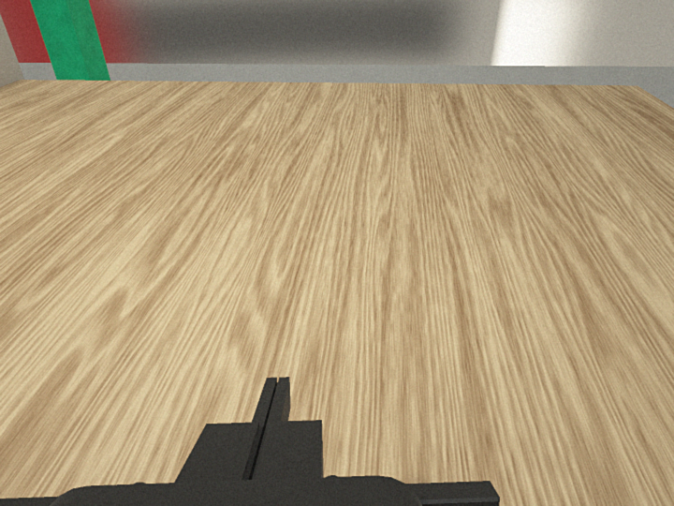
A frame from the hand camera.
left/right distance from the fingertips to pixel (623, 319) 7.7 inches to the right
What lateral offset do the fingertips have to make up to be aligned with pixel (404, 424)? 2.1 inches to the right
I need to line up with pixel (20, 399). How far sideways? 5.5 inches to the left
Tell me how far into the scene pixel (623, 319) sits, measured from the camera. Around 11.1 inches
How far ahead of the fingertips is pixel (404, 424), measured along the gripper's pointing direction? Around 2.4 inches
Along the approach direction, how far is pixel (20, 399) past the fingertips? Around 3.3 inches
